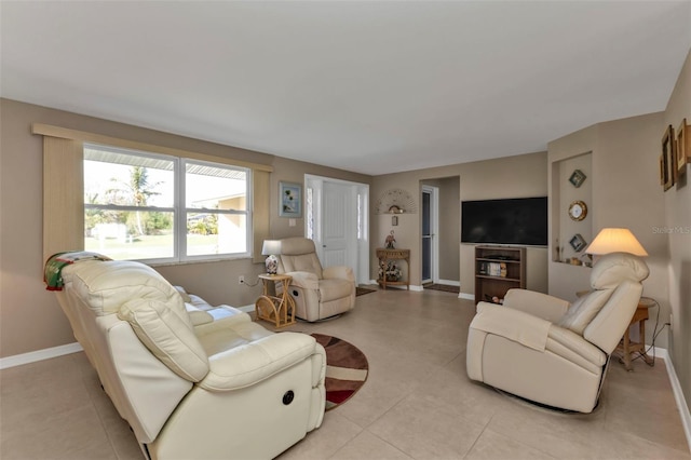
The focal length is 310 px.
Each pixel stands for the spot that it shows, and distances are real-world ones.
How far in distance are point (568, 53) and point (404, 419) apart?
2530 millimetres

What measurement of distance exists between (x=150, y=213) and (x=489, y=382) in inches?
147

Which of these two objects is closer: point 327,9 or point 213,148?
point 327,9

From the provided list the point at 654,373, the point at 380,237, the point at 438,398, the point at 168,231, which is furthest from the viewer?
the point at 380,237

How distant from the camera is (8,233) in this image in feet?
8.78

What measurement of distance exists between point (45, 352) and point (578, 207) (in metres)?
5.71

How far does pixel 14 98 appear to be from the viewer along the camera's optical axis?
8.77 feet

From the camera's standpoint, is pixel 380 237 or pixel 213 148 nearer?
pixel 213 148

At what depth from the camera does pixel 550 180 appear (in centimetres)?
390

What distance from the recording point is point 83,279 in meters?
1.23

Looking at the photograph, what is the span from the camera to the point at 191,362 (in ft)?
4.06

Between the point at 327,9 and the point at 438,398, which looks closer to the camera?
the point at 327,9

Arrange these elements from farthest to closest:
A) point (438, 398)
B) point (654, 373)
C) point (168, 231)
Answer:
point (168, 231), point (654, 373), point (438, 398)

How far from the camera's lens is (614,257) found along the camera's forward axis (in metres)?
1.96

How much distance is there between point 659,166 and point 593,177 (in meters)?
0.49

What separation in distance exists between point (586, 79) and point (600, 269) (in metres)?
1.42

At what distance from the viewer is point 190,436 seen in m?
1.28

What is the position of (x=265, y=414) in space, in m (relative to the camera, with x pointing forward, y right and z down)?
(1.50, -0.39, 0.89)

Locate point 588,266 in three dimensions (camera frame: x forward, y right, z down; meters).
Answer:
(3.43, 2.70, 0.40)

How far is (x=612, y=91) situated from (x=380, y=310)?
342cm

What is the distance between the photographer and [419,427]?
1.86m

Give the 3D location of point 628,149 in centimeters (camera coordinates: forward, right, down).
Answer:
(302, 277, -79)

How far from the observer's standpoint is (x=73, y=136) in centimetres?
292
